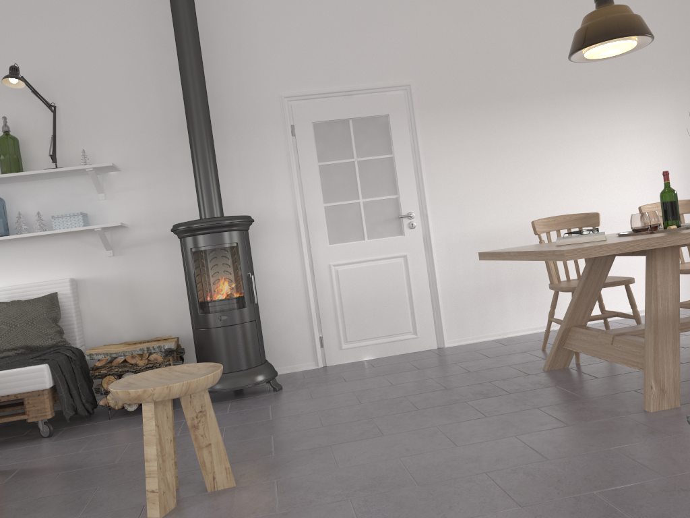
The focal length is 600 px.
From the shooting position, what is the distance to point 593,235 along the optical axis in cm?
290

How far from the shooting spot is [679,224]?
3048mm

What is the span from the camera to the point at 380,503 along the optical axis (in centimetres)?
204

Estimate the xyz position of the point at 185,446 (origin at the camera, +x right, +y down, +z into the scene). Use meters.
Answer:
(-0.80, 0.94, 2.99)

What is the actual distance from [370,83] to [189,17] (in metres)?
1.40

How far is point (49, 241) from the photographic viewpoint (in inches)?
168

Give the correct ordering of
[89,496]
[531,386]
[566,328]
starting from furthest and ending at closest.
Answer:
1. [566,328]
2. [531,386]
3. [89,496]

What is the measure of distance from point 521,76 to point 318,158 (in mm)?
1766

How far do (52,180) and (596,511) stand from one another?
13.1ft

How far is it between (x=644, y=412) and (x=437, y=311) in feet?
7.14

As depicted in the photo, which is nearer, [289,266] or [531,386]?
[531,386]

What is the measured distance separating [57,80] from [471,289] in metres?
3.43

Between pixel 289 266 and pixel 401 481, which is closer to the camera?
pixel 401 481

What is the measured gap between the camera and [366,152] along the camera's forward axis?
15.1 ft

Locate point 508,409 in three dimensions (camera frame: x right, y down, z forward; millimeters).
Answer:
(789, 728, 2887)

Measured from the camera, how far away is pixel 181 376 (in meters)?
2.38

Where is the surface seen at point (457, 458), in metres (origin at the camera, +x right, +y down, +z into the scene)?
(0.44, 0.78, 2.35)

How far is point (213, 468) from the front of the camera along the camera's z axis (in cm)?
235

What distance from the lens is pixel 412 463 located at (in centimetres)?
236

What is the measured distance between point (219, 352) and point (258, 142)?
161 centimetres

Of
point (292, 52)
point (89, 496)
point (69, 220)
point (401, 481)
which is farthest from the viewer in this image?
point (292, 52)

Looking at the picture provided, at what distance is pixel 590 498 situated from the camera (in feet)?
6.15

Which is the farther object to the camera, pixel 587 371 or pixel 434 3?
pixel 434 3
